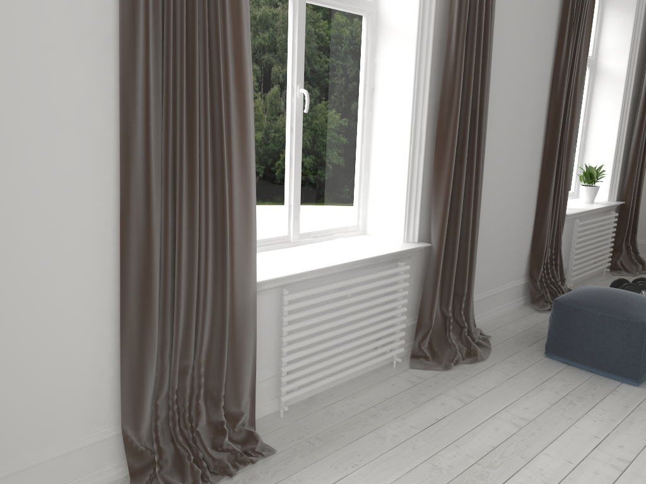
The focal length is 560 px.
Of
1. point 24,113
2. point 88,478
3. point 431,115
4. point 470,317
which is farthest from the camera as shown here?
point 470,317

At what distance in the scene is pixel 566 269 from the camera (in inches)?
189

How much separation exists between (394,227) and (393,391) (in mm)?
913

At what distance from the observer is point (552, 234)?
14.1ft

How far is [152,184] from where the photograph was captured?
1865 millimetres

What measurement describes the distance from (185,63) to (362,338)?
1.60 m

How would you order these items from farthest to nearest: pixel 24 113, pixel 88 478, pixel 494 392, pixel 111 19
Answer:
pixel 494 392 > pixel 88 478 > pixel 111 19 > pixel 24 113

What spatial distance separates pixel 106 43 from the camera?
5.91 feet

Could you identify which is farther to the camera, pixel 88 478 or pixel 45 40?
pixel 88 478

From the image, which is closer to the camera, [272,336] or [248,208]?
[248,208]

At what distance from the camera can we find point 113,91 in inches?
72.6

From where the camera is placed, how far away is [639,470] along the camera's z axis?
7.43ft

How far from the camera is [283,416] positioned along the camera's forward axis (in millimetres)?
2577

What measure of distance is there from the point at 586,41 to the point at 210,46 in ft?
10.6

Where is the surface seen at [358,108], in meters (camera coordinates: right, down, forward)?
(0.20, -0.76, 3.19)

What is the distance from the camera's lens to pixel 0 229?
1.68 meters

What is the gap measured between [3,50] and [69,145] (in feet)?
1.04

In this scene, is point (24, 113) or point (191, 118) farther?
point (191, 118)

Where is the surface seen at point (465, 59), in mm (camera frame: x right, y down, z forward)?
(771, -986, 3019)

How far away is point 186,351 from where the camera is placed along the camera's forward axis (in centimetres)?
209

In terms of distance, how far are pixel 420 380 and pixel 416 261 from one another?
676 mm

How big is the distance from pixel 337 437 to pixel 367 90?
1871 mm

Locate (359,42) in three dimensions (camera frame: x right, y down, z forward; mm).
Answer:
(201, -1105, 3096)
